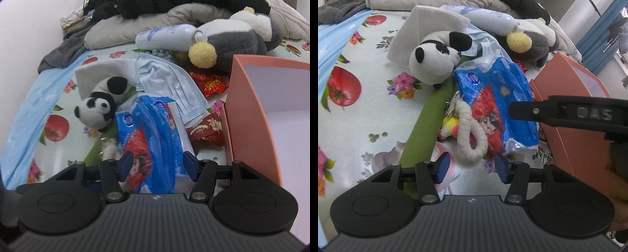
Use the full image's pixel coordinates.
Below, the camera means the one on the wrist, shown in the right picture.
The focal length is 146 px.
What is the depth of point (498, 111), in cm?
21.1
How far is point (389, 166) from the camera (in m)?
0.083
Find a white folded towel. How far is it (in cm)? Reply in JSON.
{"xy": [426, 25], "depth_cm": 17.4}
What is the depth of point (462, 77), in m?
0.203
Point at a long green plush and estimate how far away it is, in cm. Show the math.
Location: (426, 127)
Endpoints: (418, 117), (441, 126)
Size in pixels = √((441 - 418)² + (126 - 117)²) = 25 px
Actual size ≈ 3.1 cm
Distance = focal length · actual size / size in pixels = 146 · 3.1 / 25 = 18.1 cm
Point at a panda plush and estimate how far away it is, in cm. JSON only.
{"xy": [434, 60], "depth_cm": 15.6}
